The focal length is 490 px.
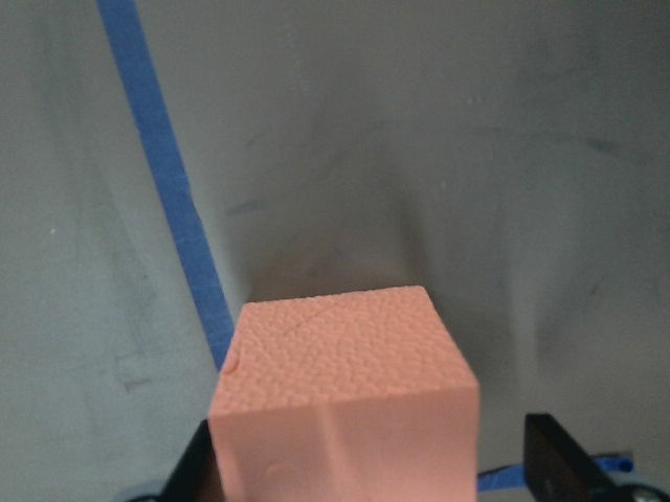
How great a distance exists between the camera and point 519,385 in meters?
0.175

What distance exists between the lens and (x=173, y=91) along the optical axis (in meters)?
0.141

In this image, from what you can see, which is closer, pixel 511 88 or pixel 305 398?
pixel 305 398

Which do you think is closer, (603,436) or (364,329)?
(364,329)

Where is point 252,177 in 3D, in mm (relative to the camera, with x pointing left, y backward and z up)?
(26, -150, 23)

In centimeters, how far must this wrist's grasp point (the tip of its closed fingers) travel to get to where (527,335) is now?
6.2

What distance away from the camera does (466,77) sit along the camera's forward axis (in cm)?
14.3

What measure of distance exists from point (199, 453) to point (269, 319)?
0.138 feet

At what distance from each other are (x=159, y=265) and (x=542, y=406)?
0.472 feet

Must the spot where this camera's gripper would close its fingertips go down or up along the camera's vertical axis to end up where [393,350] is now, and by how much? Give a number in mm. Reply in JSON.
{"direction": "up", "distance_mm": 33}

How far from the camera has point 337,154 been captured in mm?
149

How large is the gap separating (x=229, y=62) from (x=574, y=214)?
0.384 ft

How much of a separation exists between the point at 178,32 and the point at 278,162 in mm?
45

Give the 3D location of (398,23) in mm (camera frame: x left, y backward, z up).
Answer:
(-18, -139, 65)

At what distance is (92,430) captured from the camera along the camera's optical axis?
17.3 cm

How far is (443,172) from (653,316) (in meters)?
0.092

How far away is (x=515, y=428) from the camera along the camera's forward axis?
13.3 centimetres

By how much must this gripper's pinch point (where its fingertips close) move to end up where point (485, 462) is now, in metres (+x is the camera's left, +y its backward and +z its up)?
(-0.044, -0.023, -0.022)

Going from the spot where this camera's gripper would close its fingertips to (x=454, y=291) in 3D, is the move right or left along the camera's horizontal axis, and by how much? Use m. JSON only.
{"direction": "right", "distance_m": 0.028}

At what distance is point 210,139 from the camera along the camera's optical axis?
14.6 centimetres

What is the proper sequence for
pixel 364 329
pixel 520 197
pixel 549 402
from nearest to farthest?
1. pixel 364 329
2. pixel 520 197
3. pixel 549 402

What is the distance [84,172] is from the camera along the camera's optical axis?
0.482 ft

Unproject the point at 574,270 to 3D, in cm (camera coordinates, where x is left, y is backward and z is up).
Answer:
(-8.0, -16.3, -0.6)

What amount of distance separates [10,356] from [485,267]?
0.532 feet

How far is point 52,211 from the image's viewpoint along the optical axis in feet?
0.492

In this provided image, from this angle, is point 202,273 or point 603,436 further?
point 603,436

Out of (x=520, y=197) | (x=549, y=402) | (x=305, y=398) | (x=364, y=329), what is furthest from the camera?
(x=549, y=402)
